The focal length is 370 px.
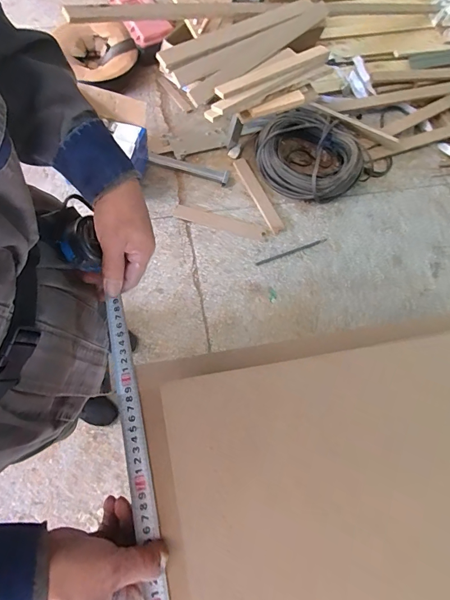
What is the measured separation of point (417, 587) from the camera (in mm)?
370

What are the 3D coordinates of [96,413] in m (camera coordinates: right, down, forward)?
(-0.470, 0.393, 1.302)

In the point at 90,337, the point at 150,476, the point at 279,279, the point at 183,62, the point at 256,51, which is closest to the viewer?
the point at 150,476

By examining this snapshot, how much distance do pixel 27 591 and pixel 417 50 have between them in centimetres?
248.0

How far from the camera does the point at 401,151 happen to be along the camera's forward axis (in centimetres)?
178.6

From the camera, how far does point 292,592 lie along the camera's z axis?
0.332 meters

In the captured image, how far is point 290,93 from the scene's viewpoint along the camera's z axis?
3.896 feet

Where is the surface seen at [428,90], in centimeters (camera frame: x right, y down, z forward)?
(94.9, -102.3, 183.4)

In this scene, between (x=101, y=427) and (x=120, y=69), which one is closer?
(x=101, y=427)

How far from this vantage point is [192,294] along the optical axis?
4.812ft

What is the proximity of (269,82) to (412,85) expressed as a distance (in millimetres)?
1070

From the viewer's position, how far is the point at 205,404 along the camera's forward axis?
0.350 metres

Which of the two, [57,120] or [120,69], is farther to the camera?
[120,69]

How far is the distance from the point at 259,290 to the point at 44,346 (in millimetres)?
1207

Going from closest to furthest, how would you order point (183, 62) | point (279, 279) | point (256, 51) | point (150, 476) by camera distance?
point (150, 476)
point (183, 62)
point (256, 51)
point (279, 279)

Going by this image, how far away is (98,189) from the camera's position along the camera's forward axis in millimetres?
363

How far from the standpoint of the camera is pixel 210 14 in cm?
123.1

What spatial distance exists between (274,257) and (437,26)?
5.124 feet

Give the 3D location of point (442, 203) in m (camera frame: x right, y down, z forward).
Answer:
(0.941, -0.450, 1.769)

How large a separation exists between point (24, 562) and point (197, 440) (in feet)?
0.568

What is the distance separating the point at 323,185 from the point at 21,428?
147.5cm

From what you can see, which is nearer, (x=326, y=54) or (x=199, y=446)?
(x=199, y=446)

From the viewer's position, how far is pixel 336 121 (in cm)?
169.6
